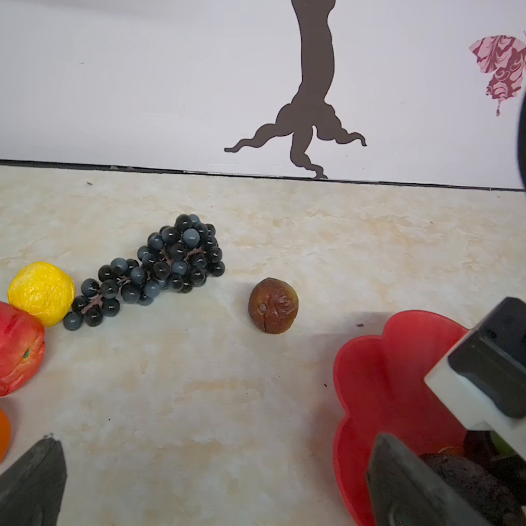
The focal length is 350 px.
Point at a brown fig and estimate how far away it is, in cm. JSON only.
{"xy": [274, 296], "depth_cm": 34.0}
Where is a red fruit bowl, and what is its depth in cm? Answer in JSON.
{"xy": [389, 402], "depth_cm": 30.8}
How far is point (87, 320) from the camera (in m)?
0.34
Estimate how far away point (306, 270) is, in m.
0.44
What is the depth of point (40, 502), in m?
0.08
